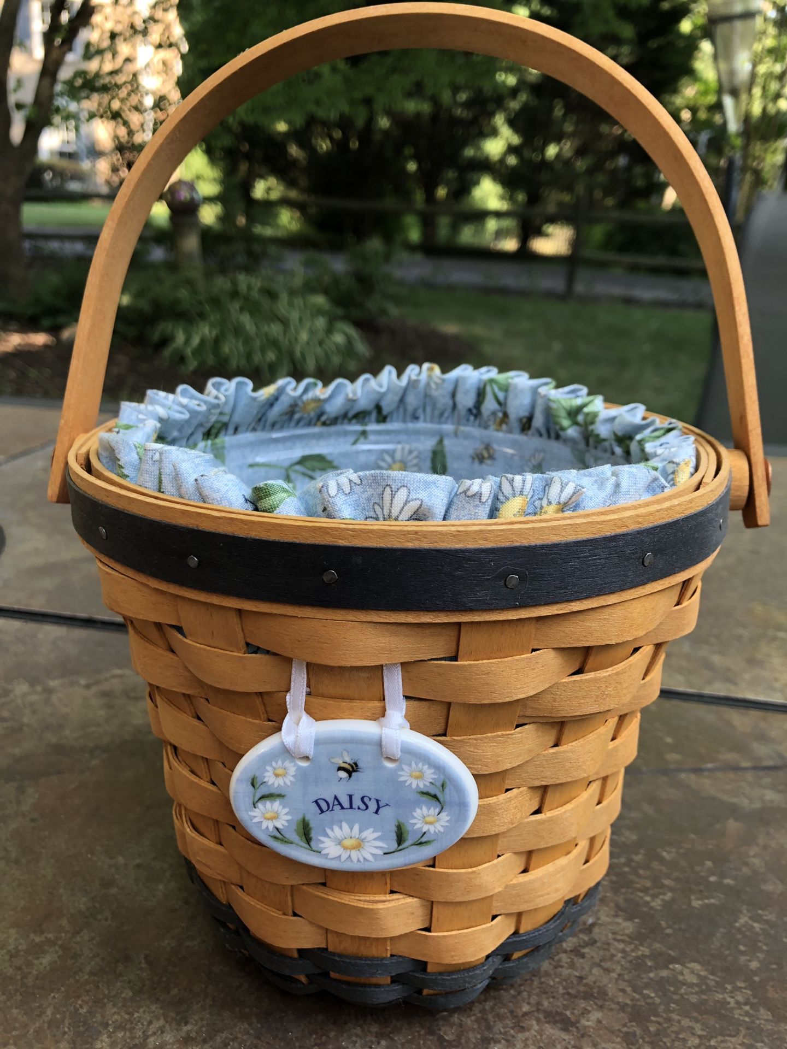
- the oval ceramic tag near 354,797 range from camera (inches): 10.6
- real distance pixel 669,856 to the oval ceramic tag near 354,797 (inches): 6.5
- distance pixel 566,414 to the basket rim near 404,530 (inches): 6.3
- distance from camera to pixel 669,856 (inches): 15.2
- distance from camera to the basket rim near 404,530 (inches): 9.7
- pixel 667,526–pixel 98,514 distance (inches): 5.4
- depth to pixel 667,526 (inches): 10.4
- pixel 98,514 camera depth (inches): 10.8
